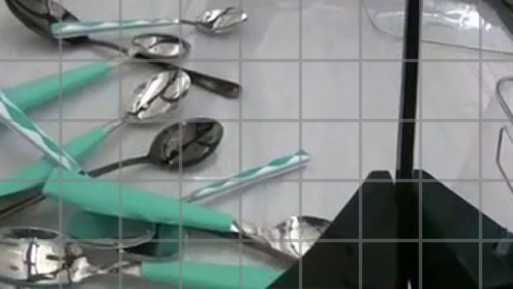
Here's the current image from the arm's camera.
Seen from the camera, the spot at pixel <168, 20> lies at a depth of 488 millimetres.
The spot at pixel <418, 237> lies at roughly 84 millimetres from the camera.
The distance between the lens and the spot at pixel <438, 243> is 72 millimetres.
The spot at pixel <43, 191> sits 313 millimetres from the camera.
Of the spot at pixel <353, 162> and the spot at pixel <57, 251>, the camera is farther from the spot at pixel <353, 162>.
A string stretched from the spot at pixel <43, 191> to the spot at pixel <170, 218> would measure 72 millimetres.
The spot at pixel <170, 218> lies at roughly 321 millimetres from the camera.
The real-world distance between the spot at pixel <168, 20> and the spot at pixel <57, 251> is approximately 261 millimetres.
